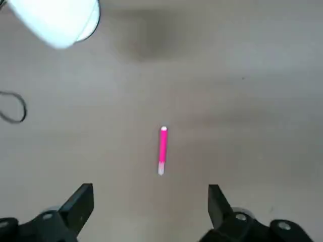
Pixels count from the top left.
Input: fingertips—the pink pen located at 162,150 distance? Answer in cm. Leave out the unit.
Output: 36.4
